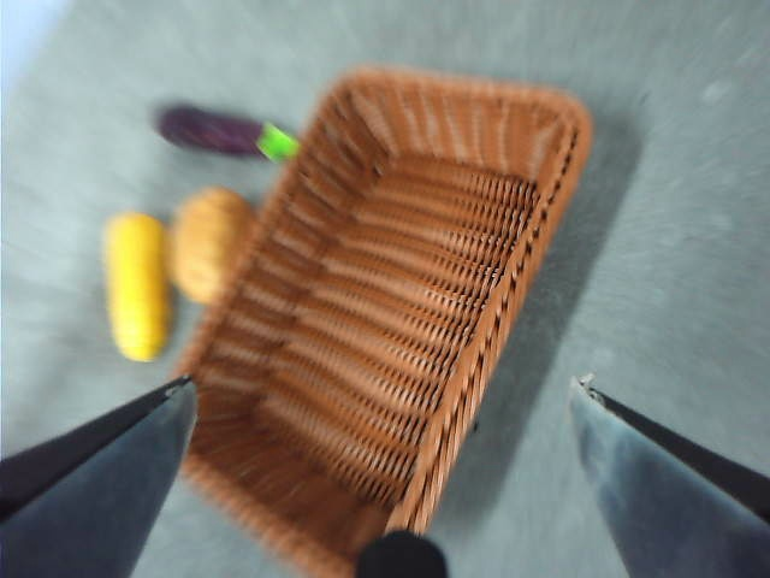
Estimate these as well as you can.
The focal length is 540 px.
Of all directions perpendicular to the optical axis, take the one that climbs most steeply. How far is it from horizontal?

31°.

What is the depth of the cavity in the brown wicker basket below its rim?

0.058 m.

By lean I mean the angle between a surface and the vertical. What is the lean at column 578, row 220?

90°.

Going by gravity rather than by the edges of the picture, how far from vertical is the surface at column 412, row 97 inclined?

17°.

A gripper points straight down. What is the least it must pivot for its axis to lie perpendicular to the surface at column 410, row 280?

2°.

